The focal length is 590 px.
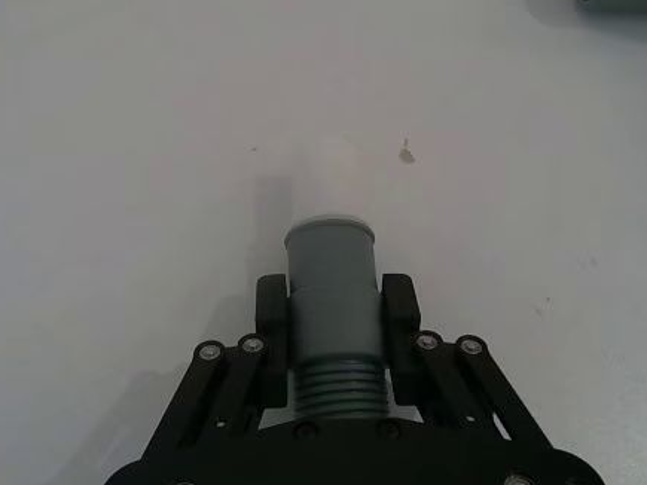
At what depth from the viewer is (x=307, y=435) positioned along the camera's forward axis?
11.0 cm

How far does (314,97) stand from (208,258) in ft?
0.24

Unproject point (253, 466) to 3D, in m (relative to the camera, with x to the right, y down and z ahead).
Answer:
(-0.012, 0.039, 0.104)

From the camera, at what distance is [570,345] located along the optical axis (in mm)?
170

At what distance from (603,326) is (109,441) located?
0.14 metres

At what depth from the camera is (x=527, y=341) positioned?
0.17 meters

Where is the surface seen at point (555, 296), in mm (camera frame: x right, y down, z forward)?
(69, 16, 176)

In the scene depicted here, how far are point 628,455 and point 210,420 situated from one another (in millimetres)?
113

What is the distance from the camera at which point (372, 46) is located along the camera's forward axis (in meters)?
0.22

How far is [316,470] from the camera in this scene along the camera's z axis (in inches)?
4.05

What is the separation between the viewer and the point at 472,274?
0.18 metres

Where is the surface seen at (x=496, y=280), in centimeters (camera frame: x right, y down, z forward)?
(5.3, 1.1, 17.9)

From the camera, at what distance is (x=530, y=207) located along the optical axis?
0.19m

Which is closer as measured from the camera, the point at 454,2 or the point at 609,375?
the point at 609,375

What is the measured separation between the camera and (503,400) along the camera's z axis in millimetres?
130

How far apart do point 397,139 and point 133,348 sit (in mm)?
111

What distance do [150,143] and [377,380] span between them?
119mm

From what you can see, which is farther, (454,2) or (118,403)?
(454,2)

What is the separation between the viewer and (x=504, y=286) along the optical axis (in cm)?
17.9

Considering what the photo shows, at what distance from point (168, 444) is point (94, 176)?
0.384ft
